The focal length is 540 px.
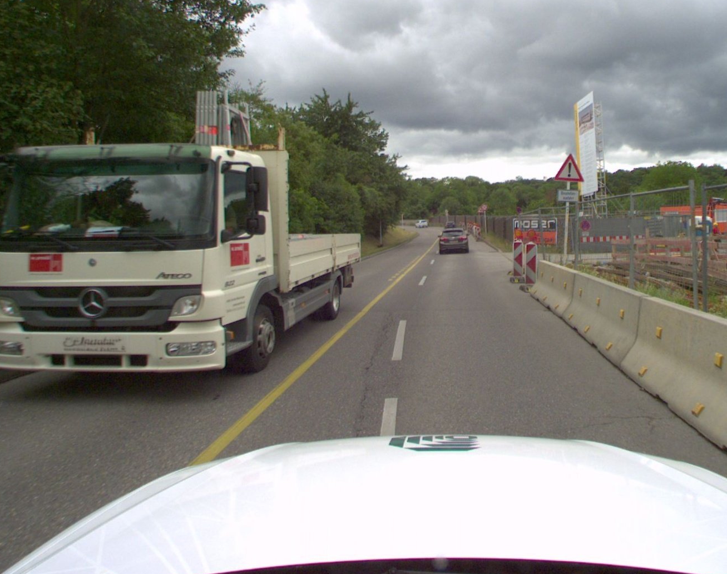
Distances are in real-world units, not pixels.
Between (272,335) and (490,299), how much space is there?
6.48m

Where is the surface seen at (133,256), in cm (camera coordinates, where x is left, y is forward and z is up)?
(212, 535, 30)

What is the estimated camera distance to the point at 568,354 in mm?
6499

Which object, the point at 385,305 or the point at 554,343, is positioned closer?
the point at 554,343

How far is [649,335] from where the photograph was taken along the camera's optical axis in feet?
17.5

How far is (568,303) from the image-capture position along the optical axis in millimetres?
9151

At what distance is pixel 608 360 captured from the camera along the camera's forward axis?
6195 mm

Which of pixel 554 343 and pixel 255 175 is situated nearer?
pixel 255 175

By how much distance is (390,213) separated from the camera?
44180 mm

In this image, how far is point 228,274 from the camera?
5701 mm

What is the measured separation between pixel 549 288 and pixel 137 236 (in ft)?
26.7

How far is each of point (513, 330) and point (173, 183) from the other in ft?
17.3

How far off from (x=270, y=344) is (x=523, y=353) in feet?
10.2

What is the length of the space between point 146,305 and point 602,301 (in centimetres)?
560

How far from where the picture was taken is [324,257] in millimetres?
8492

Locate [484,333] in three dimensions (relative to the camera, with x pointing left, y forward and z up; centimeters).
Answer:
(-183, 802, -68)

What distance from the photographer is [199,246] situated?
18.5 ft

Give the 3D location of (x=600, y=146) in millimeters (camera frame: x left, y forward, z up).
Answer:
(-13166, 27964, 7631)

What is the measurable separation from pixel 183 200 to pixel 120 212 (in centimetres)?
73

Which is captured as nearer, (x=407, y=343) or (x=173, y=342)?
(x=173, y=342)

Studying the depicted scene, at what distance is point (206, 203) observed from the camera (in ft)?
23.6

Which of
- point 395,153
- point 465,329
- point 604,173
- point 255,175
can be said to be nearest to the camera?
point 255,175

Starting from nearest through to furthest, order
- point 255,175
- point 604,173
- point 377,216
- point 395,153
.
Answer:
point 255,175, point 604,173, point 377,216, point 395,153
